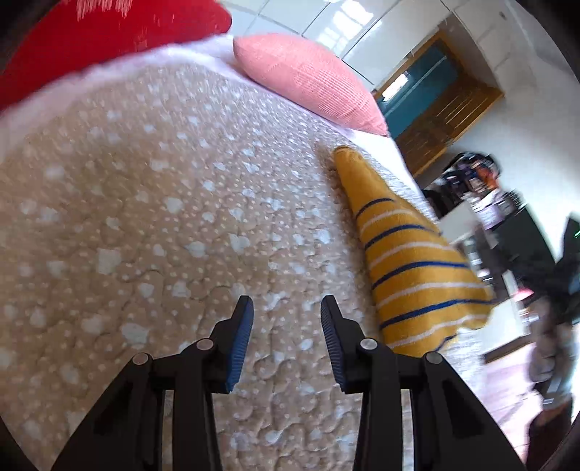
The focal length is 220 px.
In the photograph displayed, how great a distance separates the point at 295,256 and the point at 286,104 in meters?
0.40

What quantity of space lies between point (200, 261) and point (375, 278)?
0.570ft

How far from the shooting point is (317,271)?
0.21 metres

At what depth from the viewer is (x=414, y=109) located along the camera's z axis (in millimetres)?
2474

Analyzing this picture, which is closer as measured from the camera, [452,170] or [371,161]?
[371,161]

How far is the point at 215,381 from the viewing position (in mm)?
64

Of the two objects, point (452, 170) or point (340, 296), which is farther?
point (452, 170)

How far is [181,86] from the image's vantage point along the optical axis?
25.9 centimetres

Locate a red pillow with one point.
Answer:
(91, 40)

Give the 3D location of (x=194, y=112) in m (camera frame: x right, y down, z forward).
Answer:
(-0.122, -0.175, 0.241)

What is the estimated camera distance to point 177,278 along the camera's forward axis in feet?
0.44

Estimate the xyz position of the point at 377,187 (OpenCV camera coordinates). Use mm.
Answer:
(117, -73, 267)

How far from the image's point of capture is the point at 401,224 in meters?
0.23

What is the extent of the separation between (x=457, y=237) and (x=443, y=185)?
81.6 cm

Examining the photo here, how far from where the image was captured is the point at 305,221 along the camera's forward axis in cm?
23.8

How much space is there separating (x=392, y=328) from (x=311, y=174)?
223 millimetres

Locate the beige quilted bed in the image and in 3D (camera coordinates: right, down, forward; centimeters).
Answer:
[145,225], at (-10.1, -1.3, 13.7)

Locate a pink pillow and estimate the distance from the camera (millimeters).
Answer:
(308, 80), 399 millimeters

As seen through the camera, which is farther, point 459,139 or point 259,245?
point 459,139

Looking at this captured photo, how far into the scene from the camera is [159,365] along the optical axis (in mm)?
65
